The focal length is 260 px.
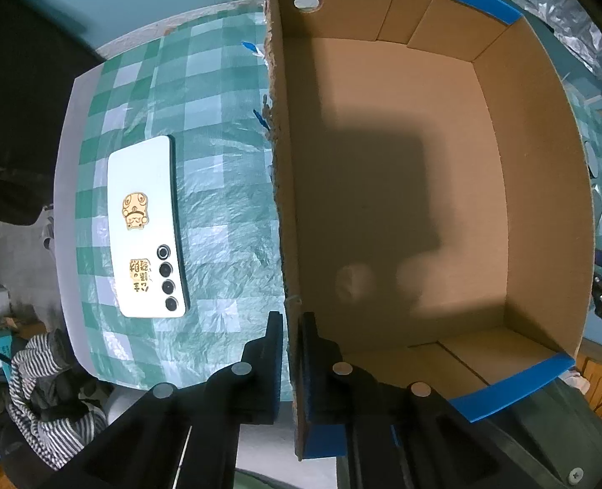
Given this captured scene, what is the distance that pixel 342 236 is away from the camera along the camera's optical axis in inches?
7.65

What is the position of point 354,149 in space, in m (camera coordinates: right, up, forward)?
(0.043, 0.076, 0.192)

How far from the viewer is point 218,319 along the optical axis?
19.6 cm

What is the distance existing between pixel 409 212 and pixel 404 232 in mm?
17

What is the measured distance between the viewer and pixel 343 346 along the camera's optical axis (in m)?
0.197

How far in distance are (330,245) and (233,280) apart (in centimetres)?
8.0

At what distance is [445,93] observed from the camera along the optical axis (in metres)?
0.191

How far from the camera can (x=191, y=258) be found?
194 millimetres

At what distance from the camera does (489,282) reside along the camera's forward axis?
19.8 cm

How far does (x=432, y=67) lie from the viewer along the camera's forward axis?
190mm

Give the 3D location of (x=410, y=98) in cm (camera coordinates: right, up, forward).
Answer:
(10.1, 13.3, 19.1)

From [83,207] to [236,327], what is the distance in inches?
7.95

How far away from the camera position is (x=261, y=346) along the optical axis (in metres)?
0.090

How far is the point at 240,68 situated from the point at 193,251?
17.0cm

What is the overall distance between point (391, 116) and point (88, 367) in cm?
41.7

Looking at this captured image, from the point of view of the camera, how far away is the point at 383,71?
189mm

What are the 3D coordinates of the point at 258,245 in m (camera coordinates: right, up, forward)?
(-0.033, 0.000, 0.195)

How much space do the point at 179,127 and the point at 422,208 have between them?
0.720 ft
